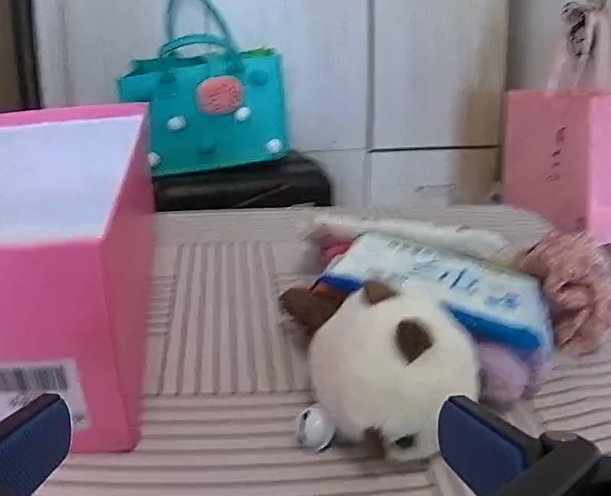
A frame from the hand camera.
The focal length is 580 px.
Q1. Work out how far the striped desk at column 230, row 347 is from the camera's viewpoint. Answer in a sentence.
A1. The camera is separated from the striped desk at column 230, row 347 by 12.7 in.

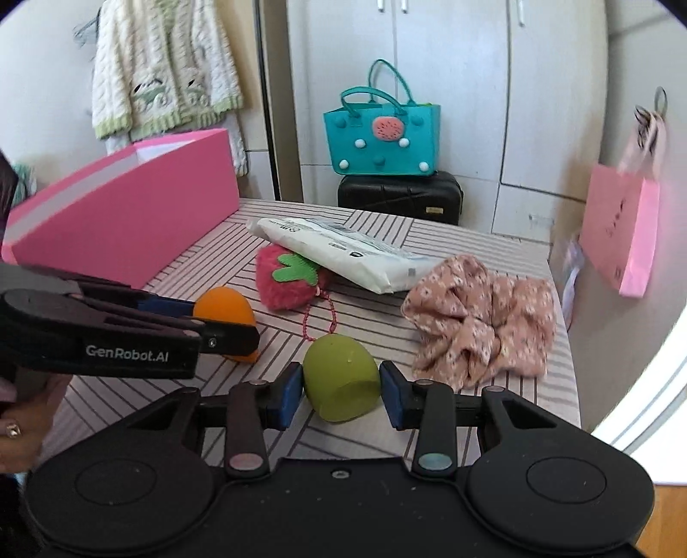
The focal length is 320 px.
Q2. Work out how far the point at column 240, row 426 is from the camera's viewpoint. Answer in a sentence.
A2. The camera is separated from the point at column 240, row 426 by 2.9 in.

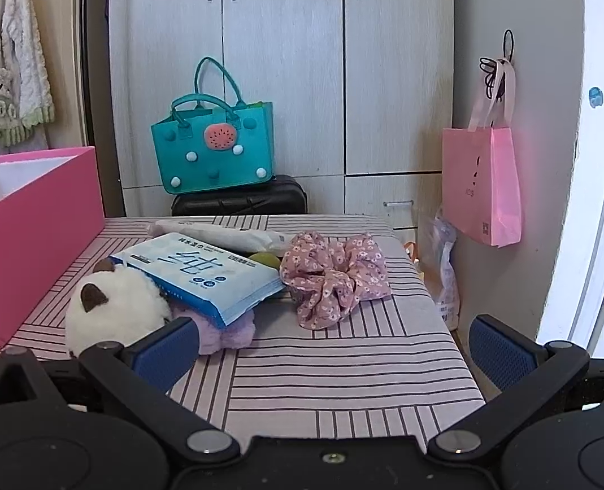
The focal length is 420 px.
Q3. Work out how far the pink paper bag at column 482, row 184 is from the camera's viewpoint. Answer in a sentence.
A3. The camera is separated from the pink paper bag at column 482, row 184 by 33.6 in.

